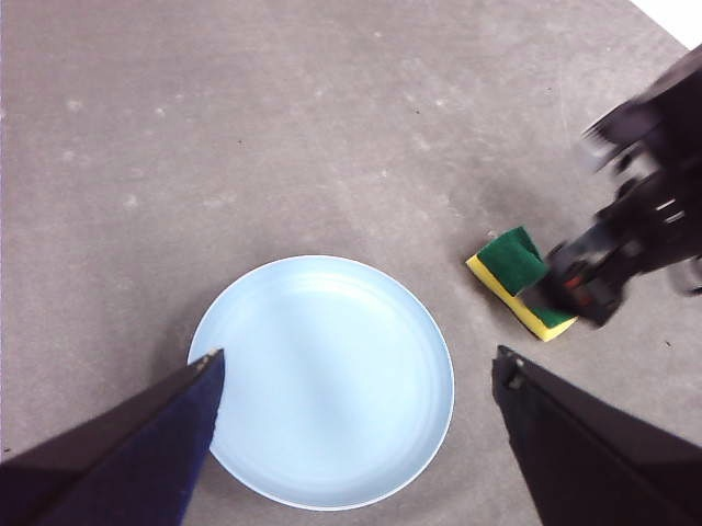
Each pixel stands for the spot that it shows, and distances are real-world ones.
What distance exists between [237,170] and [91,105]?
0.169 m

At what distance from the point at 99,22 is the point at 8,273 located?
36.6 centimetres

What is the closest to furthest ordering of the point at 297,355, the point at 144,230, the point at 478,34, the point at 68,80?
the point at 297,355, the point at 144,230, the point at 68,80, the point at 478,34

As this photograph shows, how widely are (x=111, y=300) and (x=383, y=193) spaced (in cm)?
28.4

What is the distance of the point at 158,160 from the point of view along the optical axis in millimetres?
498

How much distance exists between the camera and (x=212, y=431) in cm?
12.3

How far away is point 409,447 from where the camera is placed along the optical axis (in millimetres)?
372

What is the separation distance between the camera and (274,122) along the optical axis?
568mm

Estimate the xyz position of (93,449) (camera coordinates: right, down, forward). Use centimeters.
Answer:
(-4.3, 3.0, 8.1)

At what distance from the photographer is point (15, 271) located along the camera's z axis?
15.70 inches

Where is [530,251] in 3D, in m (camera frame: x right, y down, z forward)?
(0.167, -0.012, 0.487)

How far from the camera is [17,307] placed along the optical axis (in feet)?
1.252

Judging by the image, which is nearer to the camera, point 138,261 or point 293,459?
point 293,459

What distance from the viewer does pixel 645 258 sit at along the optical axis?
0.370m

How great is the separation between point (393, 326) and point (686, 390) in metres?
0.289

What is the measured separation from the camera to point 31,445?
0.330 metres

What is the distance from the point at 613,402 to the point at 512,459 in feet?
0.392

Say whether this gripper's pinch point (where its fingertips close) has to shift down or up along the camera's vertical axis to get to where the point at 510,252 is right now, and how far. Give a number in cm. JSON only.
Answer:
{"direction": "up", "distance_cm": 3.8}

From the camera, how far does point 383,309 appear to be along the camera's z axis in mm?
437

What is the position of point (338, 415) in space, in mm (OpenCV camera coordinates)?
(-16, 116, 380)

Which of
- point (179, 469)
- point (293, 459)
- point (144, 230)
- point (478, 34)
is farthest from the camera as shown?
point (478, 34)

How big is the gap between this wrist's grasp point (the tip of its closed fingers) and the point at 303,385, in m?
0.268

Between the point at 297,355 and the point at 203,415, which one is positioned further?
the point at 297,355

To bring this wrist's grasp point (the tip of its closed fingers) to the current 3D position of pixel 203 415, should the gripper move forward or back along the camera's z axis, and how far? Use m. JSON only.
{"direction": "back", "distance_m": 0.019}

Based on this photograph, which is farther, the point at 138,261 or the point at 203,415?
the point at 138,261

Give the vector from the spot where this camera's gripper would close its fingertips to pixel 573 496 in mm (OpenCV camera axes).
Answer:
(40, 17, -39)

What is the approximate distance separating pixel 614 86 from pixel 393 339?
0.612 metres
